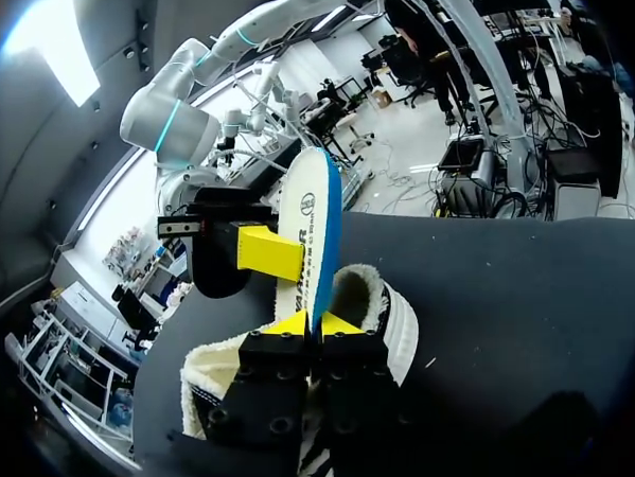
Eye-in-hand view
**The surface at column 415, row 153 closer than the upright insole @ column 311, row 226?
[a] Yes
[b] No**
b

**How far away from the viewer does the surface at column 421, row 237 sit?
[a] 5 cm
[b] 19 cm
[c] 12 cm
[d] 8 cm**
b

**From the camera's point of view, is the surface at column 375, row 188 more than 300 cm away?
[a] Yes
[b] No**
b

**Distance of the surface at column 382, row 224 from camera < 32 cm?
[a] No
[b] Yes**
b

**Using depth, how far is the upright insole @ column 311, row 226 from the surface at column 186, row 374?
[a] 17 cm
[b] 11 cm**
b

